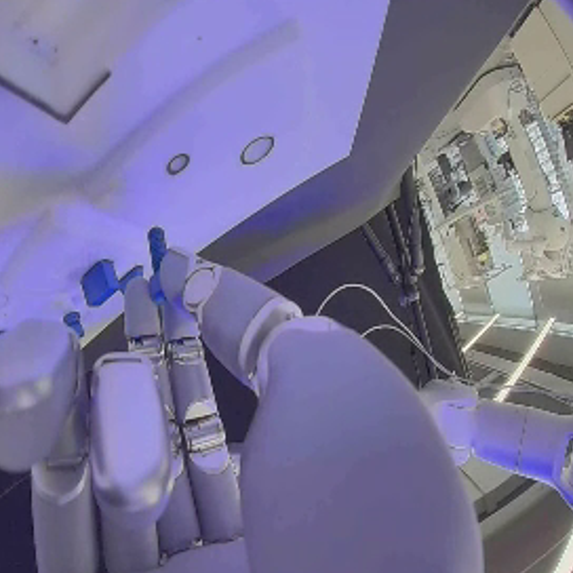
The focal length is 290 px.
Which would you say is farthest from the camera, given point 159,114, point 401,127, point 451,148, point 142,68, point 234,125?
point 451,148

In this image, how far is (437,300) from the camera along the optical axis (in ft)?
4.960

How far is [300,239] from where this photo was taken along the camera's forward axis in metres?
0.497

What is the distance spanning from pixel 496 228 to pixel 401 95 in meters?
4.041

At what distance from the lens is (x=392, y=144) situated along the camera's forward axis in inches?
11.80

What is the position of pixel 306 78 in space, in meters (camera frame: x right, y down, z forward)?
(0.012, -0.087, 0.140)

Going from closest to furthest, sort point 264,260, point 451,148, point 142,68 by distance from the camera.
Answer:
point 142,68, point 264,260, point 451,148

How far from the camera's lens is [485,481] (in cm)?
326.1

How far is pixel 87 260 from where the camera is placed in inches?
5.88

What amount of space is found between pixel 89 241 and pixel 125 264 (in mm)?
49

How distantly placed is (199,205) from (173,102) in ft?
0.292

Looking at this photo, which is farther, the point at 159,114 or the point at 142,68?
the point at 159,114

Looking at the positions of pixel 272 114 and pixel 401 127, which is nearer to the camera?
pixel 272 114

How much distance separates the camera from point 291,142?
0.622 feet

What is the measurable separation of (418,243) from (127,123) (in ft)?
2.339

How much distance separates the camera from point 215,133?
0.135 m

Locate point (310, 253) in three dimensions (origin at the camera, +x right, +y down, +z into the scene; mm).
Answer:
(58, -63, 686)

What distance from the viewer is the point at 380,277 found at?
744 mm

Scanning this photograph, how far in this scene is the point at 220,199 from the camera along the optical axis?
0.199 metres

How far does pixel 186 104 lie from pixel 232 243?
0.211 m

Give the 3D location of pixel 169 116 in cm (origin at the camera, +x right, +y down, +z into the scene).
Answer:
(-4.5, -5.8, 10.7)

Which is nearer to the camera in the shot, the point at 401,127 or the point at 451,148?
the point at 401,127

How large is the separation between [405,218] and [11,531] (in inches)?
47.82
